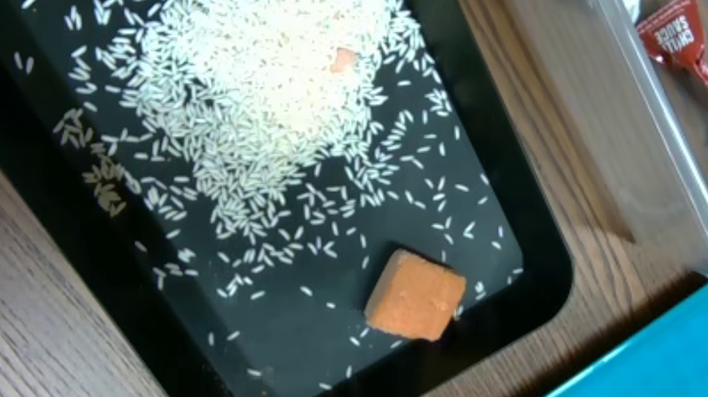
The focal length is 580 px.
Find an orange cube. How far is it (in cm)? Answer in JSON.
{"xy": [419, 291], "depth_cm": 27.3}
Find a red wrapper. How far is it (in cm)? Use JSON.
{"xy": [671, 31], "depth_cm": 27.8}
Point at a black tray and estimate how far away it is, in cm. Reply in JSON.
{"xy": [277, 394], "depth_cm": 29.3}
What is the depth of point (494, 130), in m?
0.266
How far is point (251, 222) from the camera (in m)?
0.272
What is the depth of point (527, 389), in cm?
32.7
